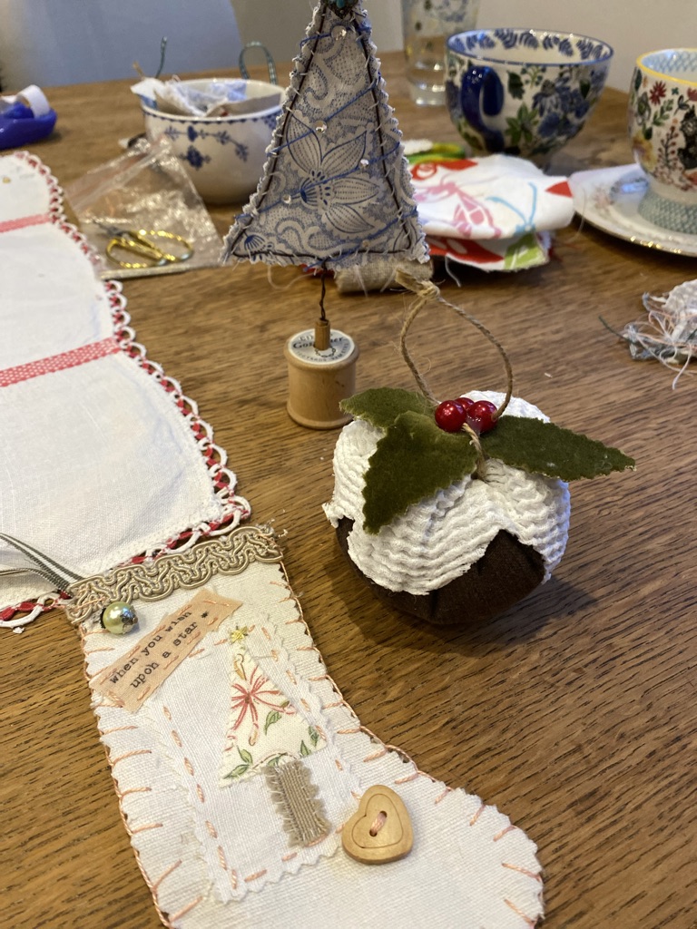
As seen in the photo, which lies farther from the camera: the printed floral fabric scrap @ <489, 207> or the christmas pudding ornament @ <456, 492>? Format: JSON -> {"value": "printed floral fabric scrap"}
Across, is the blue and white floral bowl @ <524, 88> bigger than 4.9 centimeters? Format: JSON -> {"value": true}
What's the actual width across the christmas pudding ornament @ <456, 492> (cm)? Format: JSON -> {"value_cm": 8.5}
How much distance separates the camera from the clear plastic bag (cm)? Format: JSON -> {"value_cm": 60.4}
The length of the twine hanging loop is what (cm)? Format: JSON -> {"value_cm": 6.2}
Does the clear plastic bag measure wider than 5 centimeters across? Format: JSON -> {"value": true}
